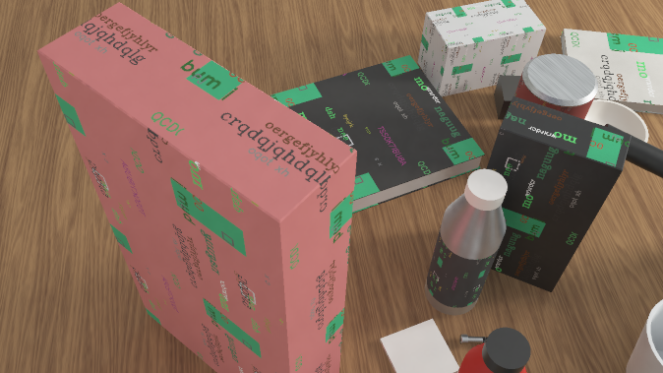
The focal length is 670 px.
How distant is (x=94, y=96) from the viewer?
35.5 cm

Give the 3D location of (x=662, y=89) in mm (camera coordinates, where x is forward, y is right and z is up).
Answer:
(788, 391, 115)

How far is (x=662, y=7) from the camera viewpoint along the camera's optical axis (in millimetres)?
908

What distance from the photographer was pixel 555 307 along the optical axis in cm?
62.2

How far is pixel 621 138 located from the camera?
0.507m

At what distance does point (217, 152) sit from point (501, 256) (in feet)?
1.233

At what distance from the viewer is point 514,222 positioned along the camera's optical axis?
58.2 centimetres

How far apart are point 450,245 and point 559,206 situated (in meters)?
0.095

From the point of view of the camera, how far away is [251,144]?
0.330 m

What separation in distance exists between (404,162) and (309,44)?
234 millimetres

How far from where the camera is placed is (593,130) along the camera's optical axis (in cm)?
51.1

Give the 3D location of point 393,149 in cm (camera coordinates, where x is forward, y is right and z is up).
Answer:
(70.8, 6.6, 3.9)

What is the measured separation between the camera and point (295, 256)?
0.338 metres

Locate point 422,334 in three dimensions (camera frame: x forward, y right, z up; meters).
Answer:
(0.598, 0.082, -0.132)

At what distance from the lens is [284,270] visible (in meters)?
0.336
